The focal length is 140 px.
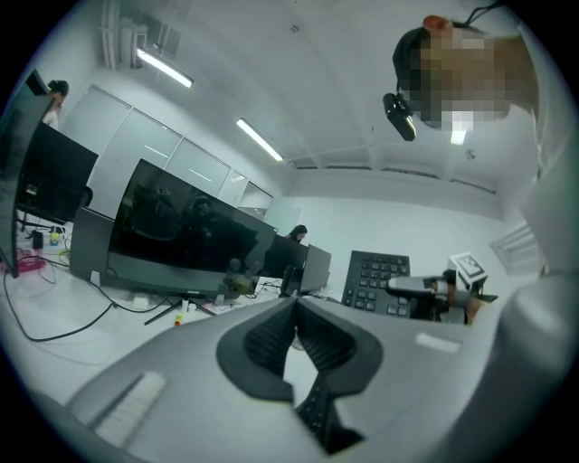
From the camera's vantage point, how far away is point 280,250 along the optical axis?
3.859 ft

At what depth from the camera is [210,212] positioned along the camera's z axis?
437mm

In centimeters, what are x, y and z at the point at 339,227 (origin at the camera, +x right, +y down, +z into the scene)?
(99.0, -7.7, 273.7)

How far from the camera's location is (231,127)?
2.48m

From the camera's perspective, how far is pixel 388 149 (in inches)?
87.50

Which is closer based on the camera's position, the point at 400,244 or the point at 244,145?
the point at 400,244

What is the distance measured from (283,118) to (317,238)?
2.70 m

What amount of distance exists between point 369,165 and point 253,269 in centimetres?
337.0

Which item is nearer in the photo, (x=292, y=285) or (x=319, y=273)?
(x=292, y=285)

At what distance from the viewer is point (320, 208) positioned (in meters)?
3.15

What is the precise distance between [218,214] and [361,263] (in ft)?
1.57

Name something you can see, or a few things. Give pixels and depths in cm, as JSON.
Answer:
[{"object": "keyboard", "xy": [375, 279], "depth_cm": 23.7}]

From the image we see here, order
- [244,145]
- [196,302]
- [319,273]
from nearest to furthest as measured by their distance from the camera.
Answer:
1. [196,302]
2. [319,273]
3. [244,145]

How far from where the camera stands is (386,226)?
2.24m

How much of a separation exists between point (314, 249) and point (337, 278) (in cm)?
165.1

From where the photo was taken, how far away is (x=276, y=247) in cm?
113.8

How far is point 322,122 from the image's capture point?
2281 mm

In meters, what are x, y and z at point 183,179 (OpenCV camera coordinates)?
(-2.025, -0.965, 2.054)
